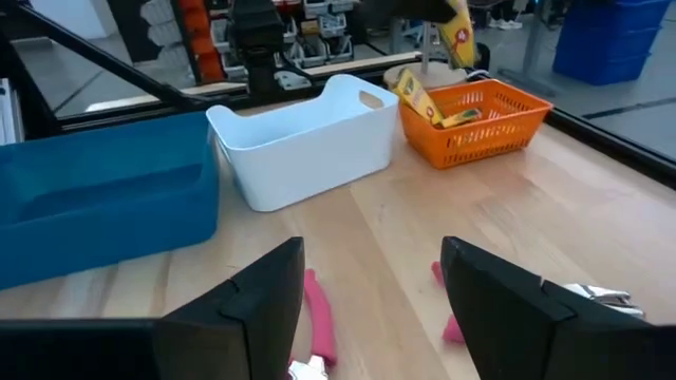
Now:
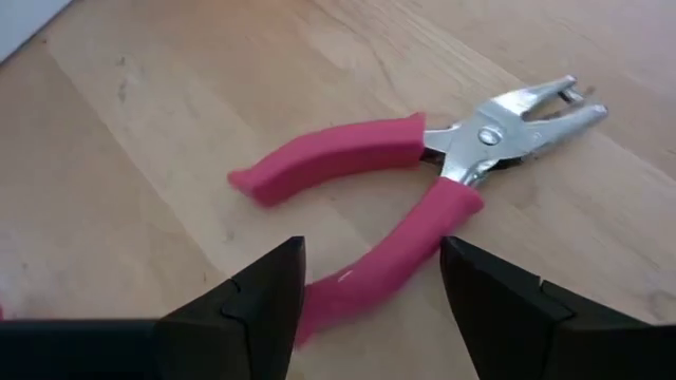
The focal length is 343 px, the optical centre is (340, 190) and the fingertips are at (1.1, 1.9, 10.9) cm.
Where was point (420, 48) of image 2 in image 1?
[538, 247]
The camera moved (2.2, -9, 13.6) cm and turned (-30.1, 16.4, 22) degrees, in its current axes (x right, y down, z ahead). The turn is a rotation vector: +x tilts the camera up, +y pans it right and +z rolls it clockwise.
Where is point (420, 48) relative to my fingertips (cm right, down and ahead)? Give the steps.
In image 1: (538, 247)
Lens distortion: small
Corrected for the turn = (538, 247) rotated by (30.1, -16.4, -22) degrees = (408, 6)
Parallax in y = 6 - 48 = -42 px
Pixels from centre = 6 - 190 = -184 px
Depth = (focal length * move down - pixels from centre * move ahead) / parallax = (343 * (-9) - (-184) * 13.6) / (-42) = (-3087 - (-2502.4)) / (-42) = -584.6 / (-42) = 13.9 cm
Right of the camera = (x - centre x) * depth / focal length = (420 - 340) * 13.9 / 343 = 3.2 cm
Down from the camera = (y - centre y) * depth / focal length = (48 - 190) * 13.9 / 343 = -5.8 cm
Offset = (right, down, depth) - fingertips = (3.2, -5.8, 13.9) - (1.1, 1.9, 10.9) = (2.1, -7.7, 3.0) cm
Between the fingers? no
